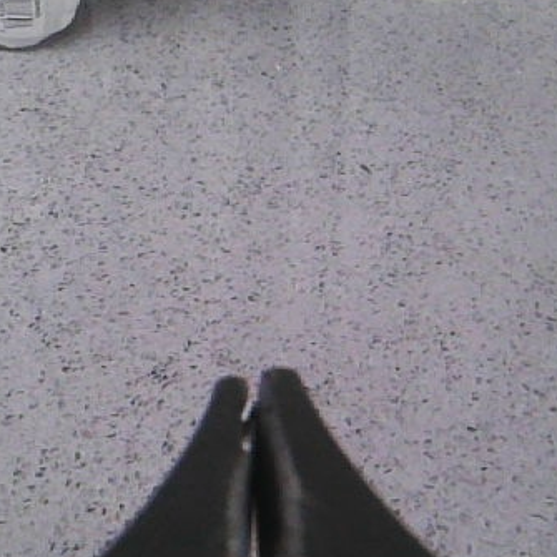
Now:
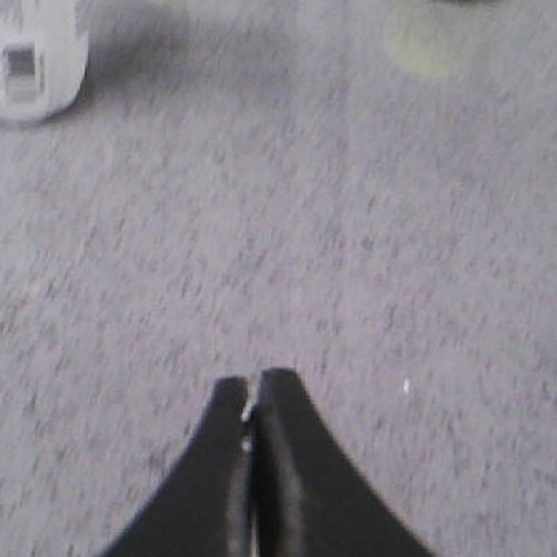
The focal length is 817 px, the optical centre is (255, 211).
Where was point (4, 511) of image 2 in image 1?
[12, 420]
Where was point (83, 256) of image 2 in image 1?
[85, 179]
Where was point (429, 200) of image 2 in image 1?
[429, 125]
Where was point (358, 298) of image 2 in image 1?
[356, 221]
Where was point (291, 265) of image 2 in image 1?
[291, 188]
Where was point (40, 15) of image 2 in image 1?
out of view
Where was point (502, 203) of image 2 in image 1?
[502, 128]
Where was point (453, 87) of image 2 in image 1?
[455, 11]
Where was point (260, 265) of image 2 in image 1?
[259, 188]
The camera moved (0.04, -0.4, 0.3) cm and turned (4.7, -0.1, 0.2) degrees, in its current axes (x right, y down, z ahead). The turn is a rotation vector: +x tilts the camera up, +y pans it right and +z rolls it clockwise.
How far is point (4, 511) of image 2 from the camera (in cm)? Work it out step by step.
Same point in image 1: (12, 420)
Lens distortion: small
Without the rotation = (12, 420) rotated by (-4.7, 0.1, -0.2) degrees = (8, 494)
Shift in y = 494 - 511 = -17 px
Pixels from centre = 494 - 211 = 283 px
Depth = (focal length * move down - pixels from centre * move ahead) / shift = (817 * (-0.4) - 283 * 0.3) / (-17) = (-326.8 - 84.9) / (-17) = -411.7 / (-17) = 24.2 cm
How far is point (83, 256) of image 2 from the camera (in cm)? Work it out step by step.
Same point in image 1: (85, 179)
Lens distortion: small
Without the rotation = (85, 179) rotated by (-4.7, 0.1, -0.2) degrees = (86, 247)
Shift in y = 247 - 256 = -9 px, too small to triangulate
Depth by eye ≈ 33.6 cm
